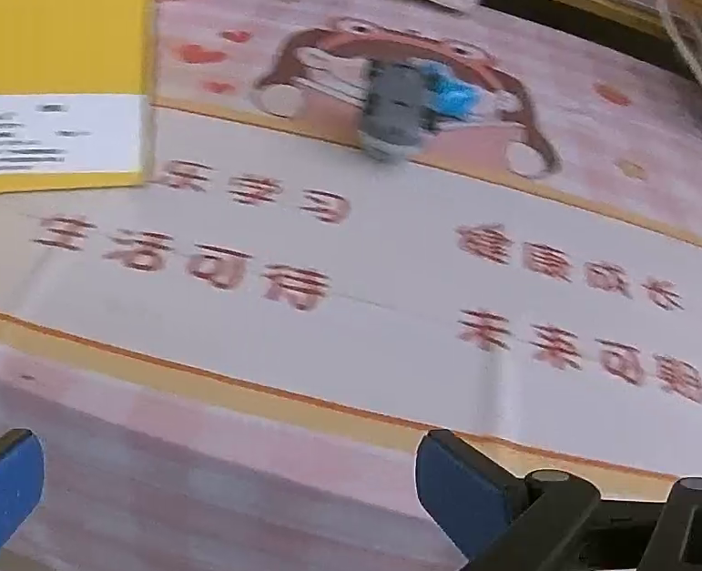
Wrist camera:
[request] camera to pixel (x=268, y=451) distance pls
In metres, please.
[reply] 0.238 m.
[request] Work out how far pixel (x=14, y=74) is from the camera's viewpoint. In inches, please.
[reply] 10.4 in.
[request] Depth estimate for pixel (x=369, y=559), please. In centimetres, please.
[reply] 24.9 cm.
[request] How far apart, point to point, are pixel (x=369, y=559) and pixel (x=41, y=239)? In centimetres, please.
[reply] 20.2 cm.
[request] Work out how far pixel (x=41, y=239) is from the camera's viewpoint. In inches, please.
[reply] 11.4 in.
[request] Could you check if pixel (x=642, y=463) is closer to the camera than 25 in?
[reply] Yes.
